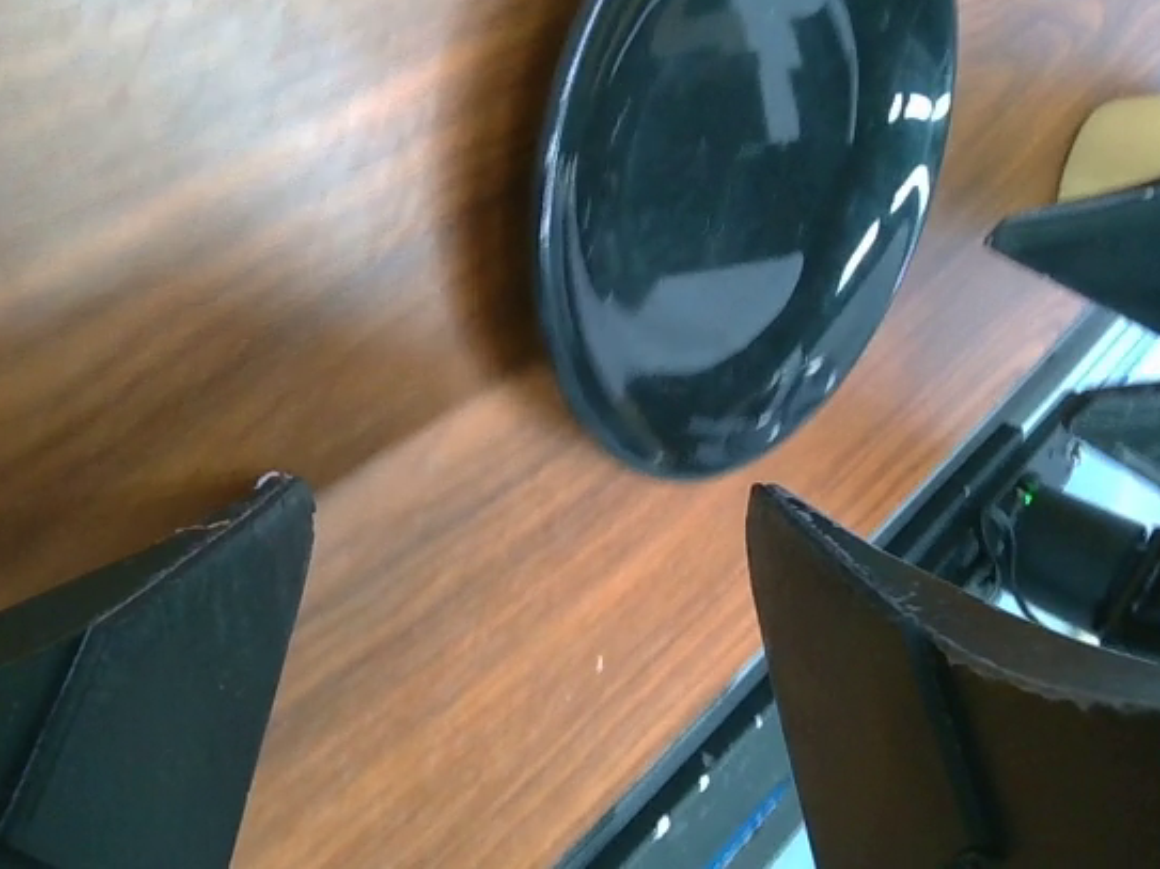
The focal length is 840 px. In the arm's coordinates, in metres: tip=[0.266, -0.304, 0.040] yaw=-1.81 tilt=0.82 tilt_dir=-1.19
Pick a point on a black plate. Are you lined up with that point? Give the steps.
Black plate: at (746, 127)
Going straight down, the gripper lands at: (433, 438)
Offset right in the picture ≈ 0.084 m
Offset up in the picture ≈ 0.056 m
Picture right, in the arm's axes = (cos(yaw), sin(yaw)) = (cos(-1.81), sin(-1.81)) = (-0.237, -0.972)
Picture up, in the arm's axes = (-sin(yaw), cos(yaw)) = (0.972, -0.237)
Move = offset right × picture right + offset up × picture up = 0.084 × (-0.237, -0.972) + 0.056 × (0.972, -0.237) = (0.035, -0.095) m
Target = tip + move = (0.266, -0.304) + (0.035, -0.095) = (0.301, -0.399) m
Length of the move = √(0.035² + (-0.095)²) = 0.101 m
Lined up (within 0.02 m)? 0.101 ≥ 0.02, so no
